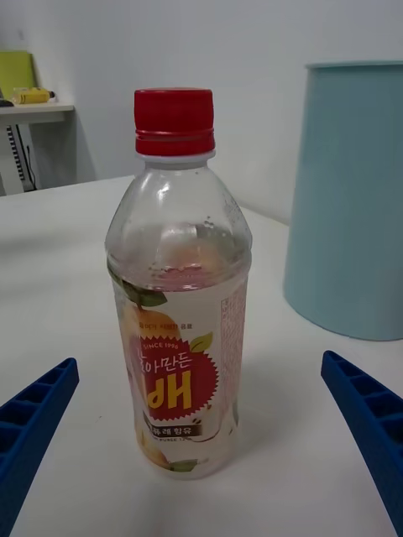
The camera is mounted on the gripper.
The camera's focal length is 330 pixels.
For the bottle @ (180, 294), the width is 61 millimetres.
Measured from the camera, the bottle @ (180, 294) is 132 millimetres away.
